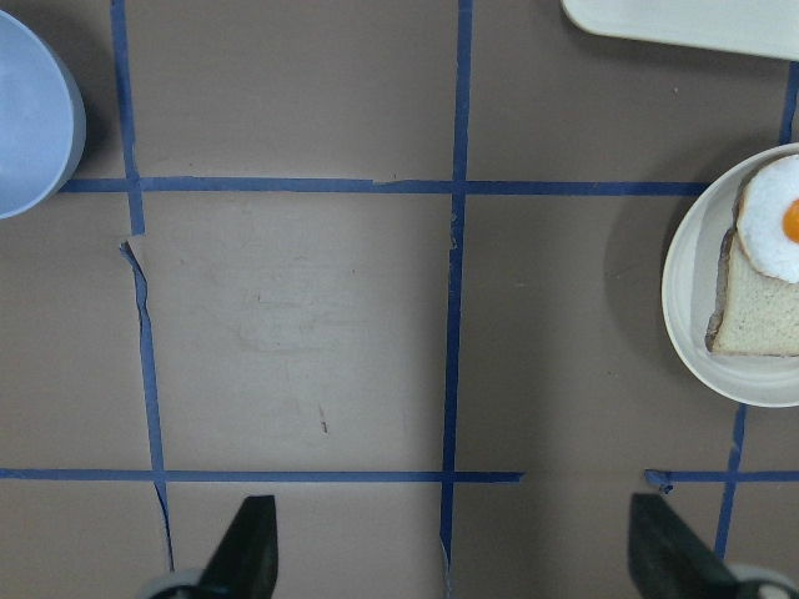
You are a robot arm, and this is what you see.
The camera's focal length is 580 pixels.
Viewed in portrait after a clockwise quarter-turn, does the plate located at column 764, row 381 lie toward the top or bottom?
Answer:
bottom
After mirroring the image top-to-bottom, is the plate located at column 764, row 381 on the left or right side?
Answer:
right
